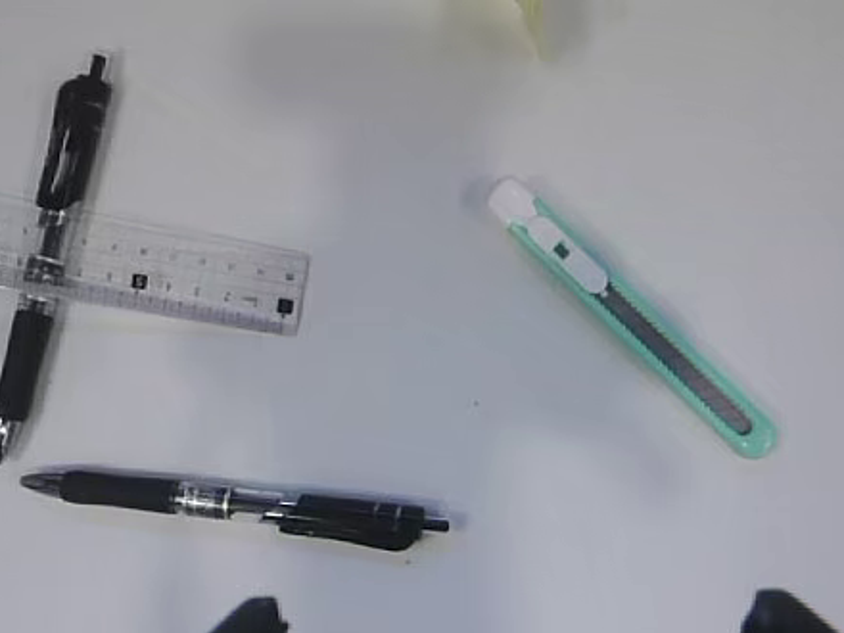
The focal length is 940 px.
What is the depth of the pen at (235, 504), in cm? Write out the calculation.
Physical span ≈ 14.8 cm
Opposite edges: (22, 478), (448, 531)
Span in pixels = √((448 - 22)² + (531 - 478)²) = 429 px
Distance = focal length · physical span / span in pixels = 940 · 14.8 / 429 = 32.4 cm
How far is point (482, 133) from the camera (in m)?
0.333
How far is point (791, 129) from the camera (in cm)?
32.8
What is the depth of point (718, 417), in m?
0.315
